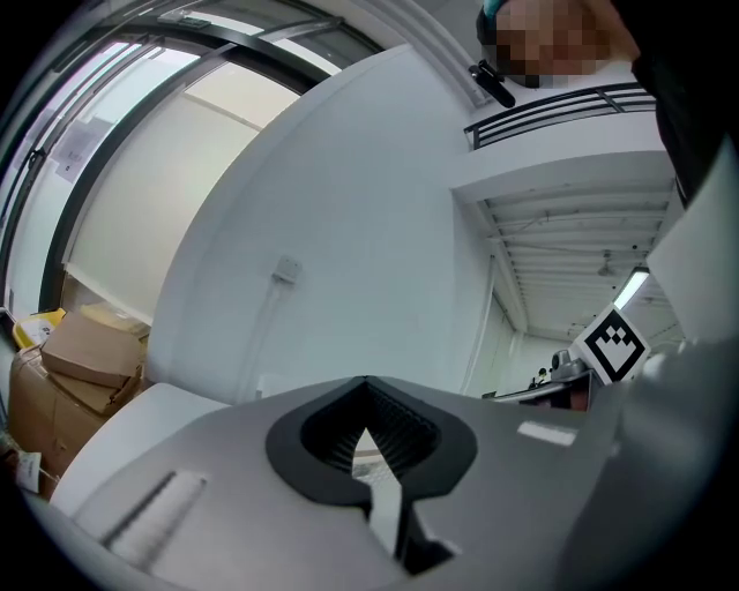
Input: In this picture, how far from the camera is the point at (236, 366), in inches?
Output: Its depth is about 20 inches.
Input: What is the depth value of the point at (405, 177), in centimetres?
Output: Roughly 96 centimetres from the viewpoint.
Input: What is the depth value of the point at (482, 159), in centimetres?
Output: Around 113 centimetres.
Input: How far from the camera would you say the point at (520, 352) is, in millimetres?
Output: Maybe 4222 millimetres.
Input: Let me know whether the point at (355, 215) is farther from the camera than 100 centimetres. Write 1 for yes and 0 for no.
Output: 0
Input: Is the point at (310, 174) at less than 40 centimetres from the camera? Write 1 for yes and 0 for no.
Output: 0
